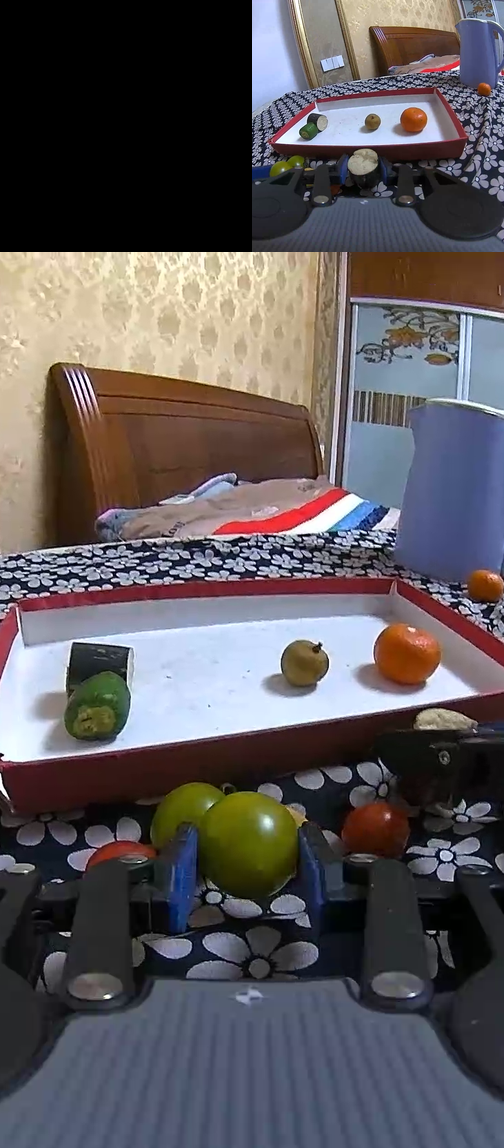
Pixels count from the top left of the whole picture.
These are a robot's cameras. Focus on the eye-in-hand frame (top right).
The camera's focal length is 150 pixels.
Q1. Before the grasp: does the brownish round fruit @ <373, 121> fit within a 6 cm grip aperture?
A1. Yes

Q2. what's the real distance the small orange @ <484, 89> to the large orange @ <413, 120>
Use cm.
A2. 27.2 cm

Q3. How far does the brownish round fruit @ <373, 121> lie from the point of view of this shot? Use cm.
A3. It's roughly 24.7 cm from the lens.

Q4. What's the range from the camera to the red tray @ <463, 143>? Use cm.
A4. 14.6 cm or so.

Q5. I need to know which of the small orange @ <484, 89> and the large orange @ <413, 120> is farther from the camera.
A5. The small orange sits farther back.

